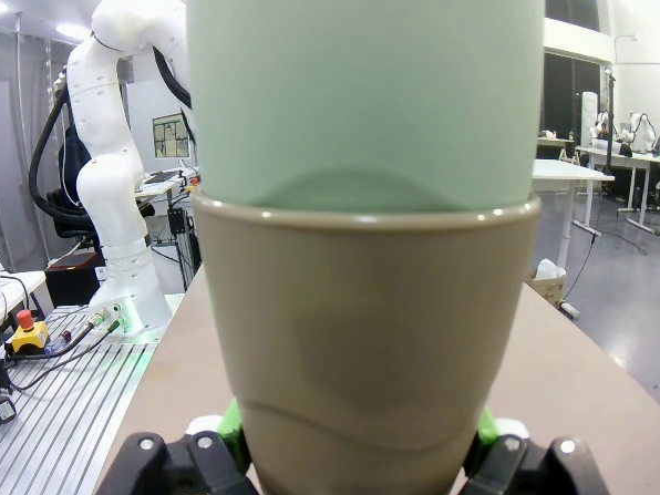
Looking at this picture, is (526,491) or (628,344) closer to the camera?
(526,491)

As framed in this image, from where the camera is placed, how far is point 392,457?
0.256 feet

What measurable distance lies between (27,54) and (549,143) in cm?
735.3

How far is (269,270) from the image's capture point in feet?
0.218

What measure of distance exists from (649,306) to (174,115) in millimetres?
3860

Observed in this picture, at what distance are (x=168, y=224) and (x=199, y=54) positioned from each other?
8.249 ft

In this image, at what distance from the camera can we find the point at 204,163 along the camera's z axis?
7.2 cm

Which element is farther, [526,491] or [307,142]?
[526,491]

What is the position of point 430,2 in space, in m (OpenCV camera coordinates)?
(0.015, -0.037, 0.050)

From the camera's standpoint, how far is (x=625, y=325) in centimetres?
194.7

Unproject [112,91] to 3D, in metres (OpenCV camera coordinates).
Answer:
(-0.436, -0.316, 0.668)

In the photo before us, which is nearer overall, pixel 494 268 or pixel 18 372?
pixel 494 268

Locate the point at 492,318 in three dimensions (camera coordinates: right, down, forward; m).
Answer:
(0.031, 0.013, 0.071)

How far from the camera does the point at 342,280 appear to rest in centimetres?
6.3

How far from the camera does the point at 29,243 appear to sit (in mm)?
3140

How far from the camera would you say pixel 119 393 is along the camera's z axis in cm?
61.6

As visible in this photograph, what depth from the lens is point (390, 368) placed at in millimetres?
68

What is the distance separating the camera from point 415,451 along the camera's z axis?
7.8cm

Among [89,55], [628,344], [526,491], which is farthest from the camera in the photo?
[628,344]

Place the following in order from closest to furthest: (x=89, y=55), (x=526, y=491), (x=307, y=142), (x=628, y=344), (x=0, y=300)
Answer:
(x=307, y=142) → (x=526, y=491) → (x=89, y=55) → (x=0, y=300) → (x=628, y=344)

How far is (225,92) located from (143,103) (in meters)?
6.232

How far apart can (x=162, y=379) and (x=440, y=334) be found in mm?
468

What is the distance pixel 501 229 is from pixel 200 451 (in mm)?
85
